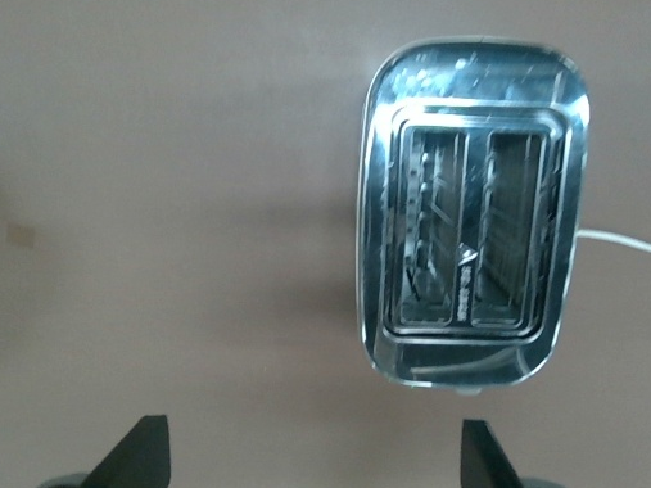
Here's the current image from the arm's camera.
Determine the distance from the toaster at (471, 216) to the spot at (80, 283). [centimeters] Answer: 43.7 cm
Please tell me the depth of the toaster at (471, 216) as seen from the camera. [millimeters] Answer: 344 mm
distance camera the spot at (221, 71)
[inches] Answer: 19.9 in
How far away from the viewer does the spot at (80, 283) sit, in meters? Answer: 0.562 m
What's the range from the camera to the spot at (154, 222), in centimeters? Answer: 54.3 cm
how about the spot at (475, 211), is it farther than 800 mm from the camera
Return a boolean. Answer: false
